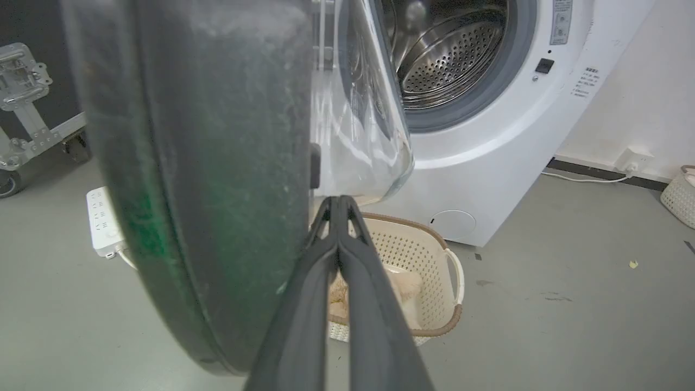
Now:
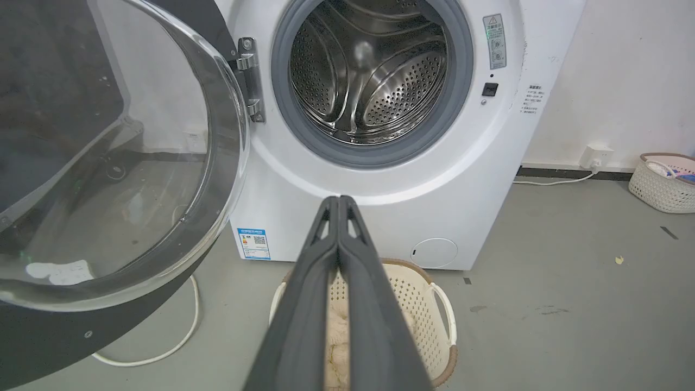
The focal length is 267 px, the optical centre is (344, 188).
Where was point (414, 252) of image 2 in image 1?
[432, 220]
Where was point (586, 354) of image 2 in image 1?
[580, 342]
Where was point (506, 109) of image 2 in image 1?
[557, 89]
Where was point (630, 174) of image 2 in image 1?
[665, 184]
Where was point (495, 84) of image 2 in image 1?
[551, 61]
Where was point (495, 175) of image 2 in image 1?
[530, 156]
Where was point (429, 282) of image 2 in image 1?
[444, 248]
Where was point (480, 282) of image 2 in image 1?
[491, 259]
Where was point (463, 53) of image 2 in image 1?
[525, 23]
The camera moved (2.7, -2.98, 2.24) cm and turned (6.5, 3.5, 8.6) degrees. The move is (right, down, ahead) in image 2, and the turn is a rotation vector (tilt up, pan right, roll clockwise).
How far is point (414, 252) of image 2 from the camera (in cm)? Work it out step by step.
Same point in image 1: (432, 220)
Lens distortion: small
Without the rotation = (432, 220) rotated by (-6.5, -3.5, -8.6) degrees = (422, 238)
Shift in y = 238 - 252 = -14 px
Pixels from centre = 238 - 188 = 50 px
Depth = (focal length * move down - pixels from centre * move ahead) / shift = (267 * (-2.98) - 50 * 2.24) / (-14) = (-795.66 - 112) / (-14) = -907.66 / (-14) = 64.8 cm
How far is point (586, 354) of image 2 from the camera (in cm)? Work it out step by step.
Same point in image 1: (580, 342)
Lens distortion: too large to triangulate
Depth by eye ≈ 53.8 cm
